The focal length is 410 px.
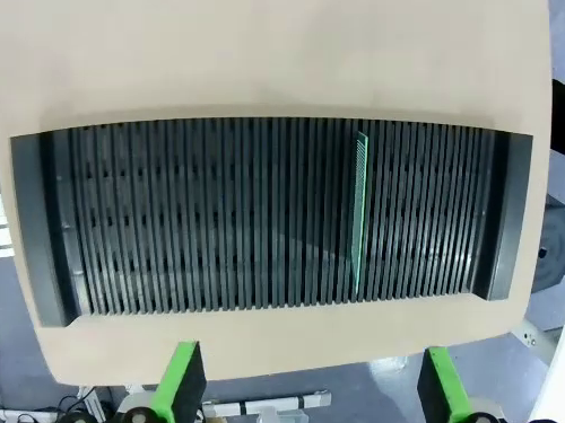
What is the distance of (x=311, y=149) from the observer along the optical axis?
1.143 feet

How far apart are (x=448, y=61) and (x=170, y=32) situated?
0.267m

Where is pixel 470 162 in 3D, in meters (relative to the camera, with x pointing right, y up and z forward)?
(0.185, 0.051, 0.370)

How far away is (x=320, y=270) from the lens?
0.379 m

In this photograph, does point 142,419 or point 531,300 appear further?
point 531,300

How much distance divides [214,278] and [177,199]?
0.263ft

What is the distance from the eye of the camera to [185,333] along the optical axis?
39.8cm

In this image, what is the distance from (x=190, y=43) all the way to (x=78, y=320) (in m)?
0.298

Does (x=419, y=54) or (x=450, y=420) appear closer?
(x=450, y=420)

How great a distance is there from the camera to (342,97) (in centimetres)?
36.4

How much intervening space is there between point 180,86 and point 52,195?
0.148m

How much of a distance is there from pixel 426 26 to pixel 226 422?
1.572 metres

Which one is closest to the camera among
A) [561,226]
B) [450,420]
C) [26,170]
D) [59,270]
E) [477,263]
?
[450,420]

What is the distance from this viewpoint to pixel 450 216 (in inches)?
14.91

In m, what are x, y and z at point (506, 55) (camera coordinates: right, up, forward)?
(0.238, 0.174, 0.369)

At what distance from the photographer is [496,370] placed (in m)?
1.645

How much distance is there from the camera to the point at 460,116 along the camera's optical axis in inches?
15.00

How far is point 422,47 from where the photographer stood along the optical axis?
35.9cm

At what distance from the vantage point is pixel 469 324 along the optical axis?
1.468 ft

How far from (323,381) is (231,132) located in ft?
4.588

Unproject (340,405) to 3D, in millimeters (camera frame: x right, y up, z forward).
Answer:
(239, -815, 1554)

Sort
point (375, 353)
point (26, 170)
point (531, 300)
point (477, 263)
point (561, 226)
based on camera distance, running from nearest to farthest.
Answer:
point (26, 170)
point (477, 263)
point (375, 353)
point (561, 226)
point (531, 300)

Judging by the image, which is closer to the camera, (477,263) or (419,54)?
(419,54)
